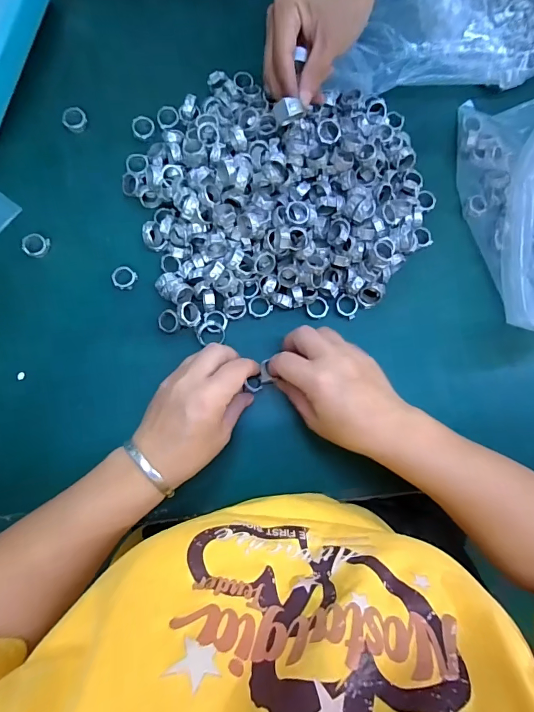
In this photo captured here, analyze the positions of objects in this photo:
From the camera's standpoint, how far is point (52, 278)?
0.375m

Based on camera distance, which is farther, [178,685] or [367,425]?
[367,425]

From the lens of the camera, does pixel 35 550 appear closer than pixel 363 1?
Yes

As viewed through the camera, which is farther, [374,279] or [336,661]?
[374,279]

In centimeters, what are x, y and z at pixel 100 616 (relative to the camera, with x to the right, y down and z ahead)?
(-7.8, 12.1, 18.3)

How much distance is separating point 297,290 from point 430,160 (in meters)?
0.224

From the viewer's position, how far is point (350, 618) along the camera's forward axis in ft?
0.644

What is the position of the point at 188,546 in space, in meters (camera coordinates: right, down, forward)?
(-0.047, 0.112, 0.232)

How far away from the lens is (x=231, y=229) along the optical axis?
1.178 ft

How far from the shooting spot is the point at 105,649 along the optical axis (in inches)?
6.54

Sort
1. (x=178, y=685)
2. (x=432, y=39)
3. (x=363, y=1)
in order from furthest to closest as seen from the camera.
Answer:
(x=432, y=39) → (x=363, y=1) → (x=178, y=685)

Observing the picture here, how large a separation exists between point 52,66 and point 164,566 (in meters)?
0.476

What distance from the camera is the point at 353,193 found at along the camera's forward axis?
0.361 meters

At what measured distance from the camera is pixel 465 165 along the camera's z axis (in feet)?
1.370

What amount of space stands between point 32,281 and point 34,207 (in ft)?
0.244

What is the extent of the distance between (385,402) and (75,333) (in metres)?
0.289

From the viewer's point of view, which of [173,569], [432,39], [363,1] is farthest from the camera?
[432,39]

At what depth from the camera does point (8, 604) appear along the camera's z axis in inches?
9.71

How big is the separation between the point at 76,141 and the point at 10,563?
37.5cm

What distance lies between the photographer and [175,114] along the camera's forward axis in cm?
40.0

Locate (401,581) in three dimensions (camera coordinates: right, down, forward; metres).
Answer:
(0.078, 0.131, 0.230)

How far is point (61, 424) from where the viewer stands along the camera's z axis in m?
0.370

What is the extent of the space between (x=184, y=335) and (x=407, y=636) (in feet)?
0.928
